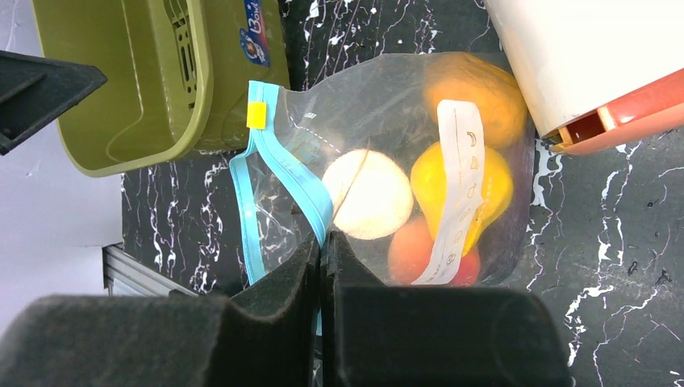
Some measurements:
foreground pick, the point at 31,110 vs the point at 553,158	The point at 31,110.
the point at 490,173 z distance from camera	23.2 cm.
depth to the point at 374,116	20.2 cm.
depth to the point at 42,188	60.8 cm.
the point at 285,108 camera distance	19.3 cm.
